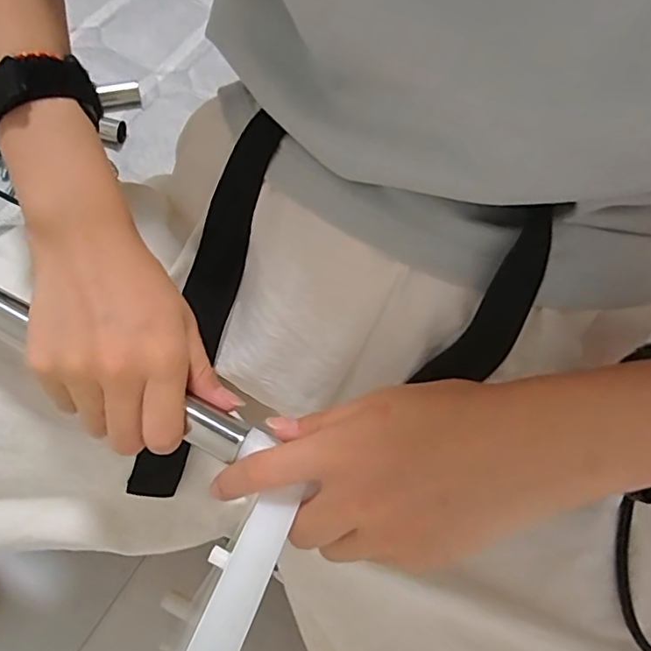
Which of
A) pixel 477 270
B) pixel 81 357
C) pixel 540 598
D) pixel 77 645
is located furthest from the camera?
pixel 77 645

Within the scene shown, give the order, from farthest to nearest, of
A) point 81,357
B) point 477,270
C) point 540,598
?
point 540,598 > point 477,270 > point 81,357

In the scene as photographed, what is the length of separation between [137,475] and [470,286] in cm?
23.7

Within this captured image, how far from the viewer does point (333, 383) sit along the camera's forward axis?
314mm

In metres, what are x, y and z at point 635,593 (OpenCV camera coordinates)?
(0.150, 0.133, 0.310)

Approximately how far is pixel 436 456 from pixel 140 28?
607 mm

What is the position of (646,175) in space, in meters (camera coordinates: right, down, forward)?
(0.104, -0.051, 0.207)

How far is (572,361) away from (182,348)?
7.66 inches

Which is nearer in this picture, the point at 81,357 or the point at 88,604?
the point at 81,357

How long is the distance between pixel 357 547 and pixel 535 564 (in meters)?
0.115

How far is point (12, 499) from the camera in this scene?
0.322m

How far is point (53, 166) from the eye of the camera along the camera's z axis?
24.5cm

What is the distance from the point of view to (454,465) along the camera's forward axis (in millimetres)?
234

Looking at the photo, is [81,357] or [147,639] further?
[147,639]

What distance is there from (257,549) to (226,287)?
5.81 inches

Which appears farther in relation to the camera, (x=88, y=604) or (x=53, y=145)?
(x=88, y=604)

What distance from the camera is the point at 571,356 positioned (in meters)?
0.303

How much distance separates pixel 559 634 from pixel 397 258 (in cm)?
20.3

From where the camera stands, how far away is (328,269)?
28.8 cm

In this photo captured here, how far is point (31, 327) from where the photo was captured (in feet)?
0.793

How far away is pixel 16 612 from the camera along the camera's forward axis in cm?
65.8

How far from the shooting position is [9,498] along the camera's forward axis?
32.0cm

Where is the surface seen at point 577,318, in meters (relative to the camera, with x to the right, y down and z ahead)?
(0.120, -0.004, 0.299)
